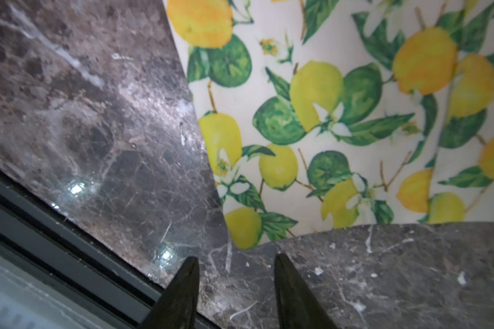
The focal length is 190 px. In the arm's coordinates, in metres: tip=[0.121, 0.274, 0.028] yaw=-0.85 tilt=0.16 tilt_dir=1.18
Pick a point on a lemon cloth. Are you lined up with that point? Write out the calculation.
Lemon cloth: at (350, 87)
Spot straight below the gripper: (238, 252)
Gap right in the image ≈ 0.047 m
Gap up in the image ≈ 0.079 m
Image right, in the arm's axes = (cos(yaw), sin(yaw)) = (cos(-0.85), sin(-0.85)) = (0.660, -0.751)
Image up, in the arm's axes = (-sin(yaw), cos(yaw)) = (0.751, 0.660)
Move = gap right · image right + gap up · image up = 0.047 · (0.660, -0.751) + 0.079 · (0.751, 0.660) = (0.090, 0.017) m
Target = tip + move = (0.121, 0.274) + (0.090, 0.017) = (0.211, 0.291) m
Length of the move = √(0.090² + 0.017²) = 0.092 m
Lined up (within 0.02 m)? 0.092 ≥ 0.02, so no
